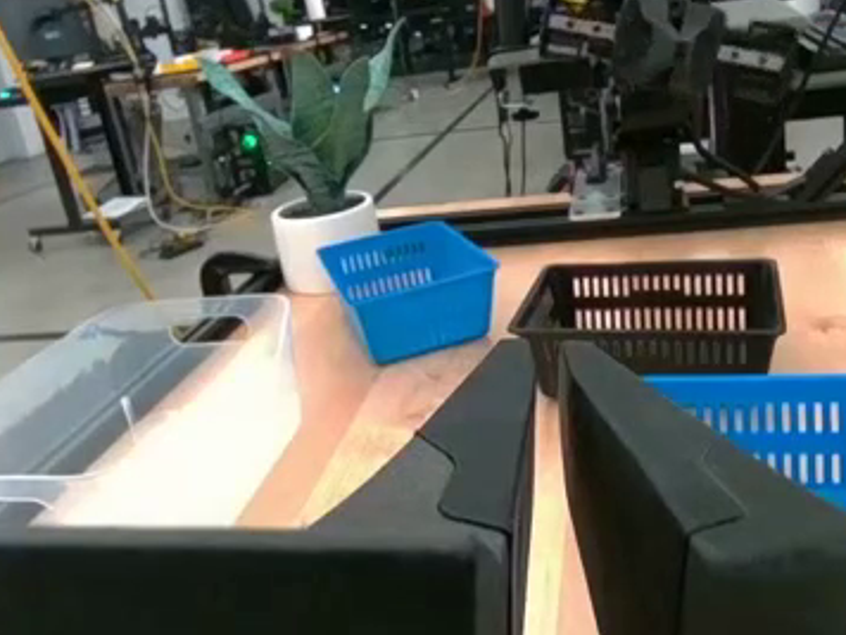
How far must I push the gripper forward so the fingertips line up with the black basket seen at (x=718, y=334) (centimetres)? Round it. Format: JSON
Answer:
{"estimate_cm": 29}
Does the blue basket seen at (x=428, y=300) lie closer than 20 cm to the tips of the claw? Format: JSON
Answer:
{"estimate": false}
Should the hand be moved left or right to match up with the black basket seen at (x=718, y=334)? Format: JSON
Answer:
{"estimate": "right"}
